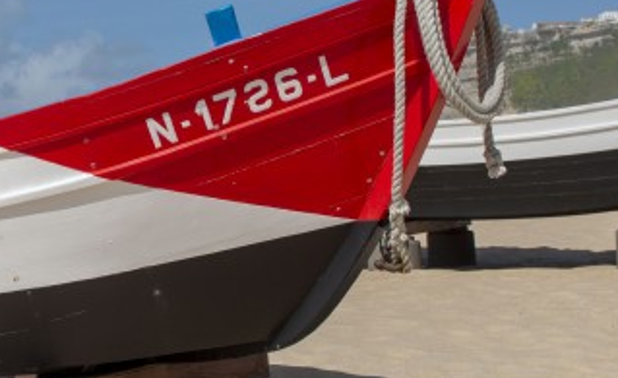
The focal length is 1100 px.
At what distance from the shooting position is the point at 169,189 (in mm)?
3509

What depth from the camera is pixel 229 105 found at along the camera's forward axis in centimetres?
350

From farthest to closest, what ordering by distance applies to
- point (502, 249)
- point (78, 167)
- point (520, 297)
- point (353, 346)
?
point (502, 249)
point (520, 297)
point (353, 346)
point (78, 167)

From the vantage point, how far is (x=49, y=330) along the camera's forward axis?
3.63 metres

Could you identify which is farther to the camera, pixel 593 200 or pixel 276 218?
pixel 593 200

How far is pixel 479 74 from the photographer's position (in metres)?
4.04

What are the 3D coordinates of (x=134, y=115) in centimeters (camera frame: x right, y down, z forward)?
(-55, -23, 344)

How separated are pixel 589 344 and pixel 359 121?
149 inches

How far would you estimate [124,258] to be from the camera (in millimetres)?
3557

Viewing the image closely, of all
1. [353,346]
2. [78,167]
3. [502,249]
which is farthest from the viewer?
[502,249]

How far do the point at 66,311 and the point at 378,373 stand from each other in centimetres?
298

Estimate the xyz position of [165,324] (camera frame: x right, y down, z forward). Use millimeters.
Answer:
(-487, 460, 3737)

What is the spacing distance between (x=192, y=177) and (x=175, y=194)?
79mm

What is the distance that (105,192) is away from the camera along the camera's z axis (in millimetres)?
3478

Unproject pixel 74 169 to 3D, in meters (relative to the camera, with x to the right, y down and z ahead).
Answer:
(-0.74, -0.06, 3.45)

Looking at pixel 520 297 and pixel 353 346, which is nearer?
pixel 353 346

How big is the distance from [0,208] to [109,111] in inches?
19.0

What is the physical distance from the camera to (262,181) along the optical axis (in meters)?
3.60

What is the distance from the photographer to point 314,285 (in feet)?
12.6

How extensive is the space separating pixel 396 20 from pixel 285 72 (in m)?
0.40

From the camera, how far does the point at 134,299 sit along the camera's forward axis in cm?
364

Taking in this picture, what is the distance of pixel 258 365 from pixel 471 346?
121 inches

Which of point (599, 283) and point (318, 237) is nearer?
point (318, 237)
